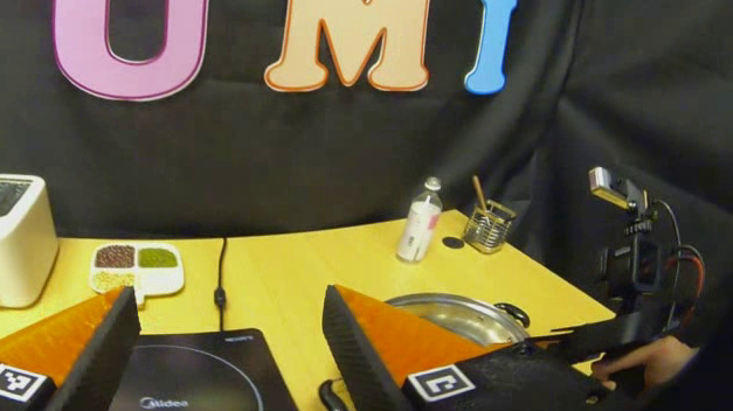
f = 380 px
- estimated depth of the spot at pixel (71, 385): 64 mm
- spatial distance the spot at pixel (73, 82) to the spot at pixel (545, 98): 1117 mm
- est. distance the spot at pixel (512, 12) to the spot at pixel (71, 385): 962 mm
